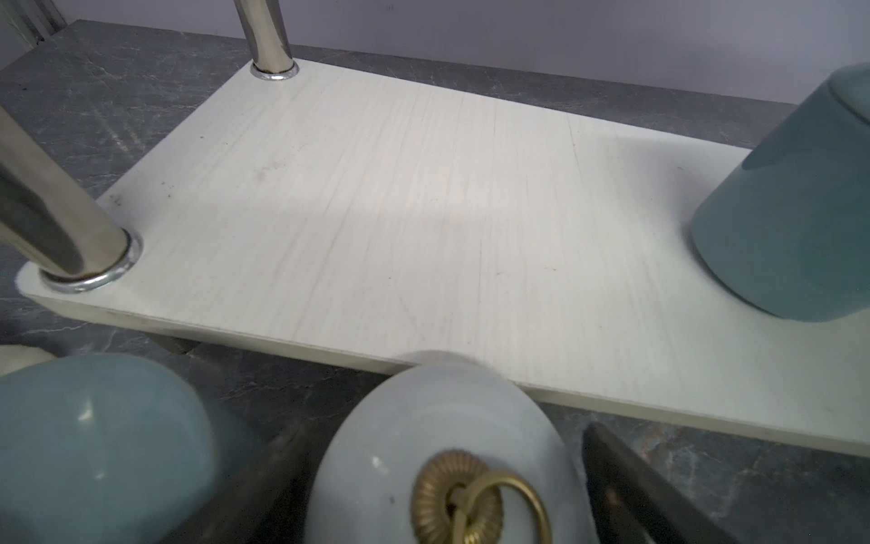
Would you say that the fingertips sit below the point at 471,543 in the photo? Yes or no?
No.

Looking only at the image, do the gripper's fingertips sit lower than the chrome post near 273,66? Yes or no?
Yes.

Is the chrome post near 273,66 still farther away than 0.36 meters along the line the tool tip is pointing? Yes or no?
No.

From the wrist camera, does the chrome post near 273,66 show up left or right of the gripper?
Left.

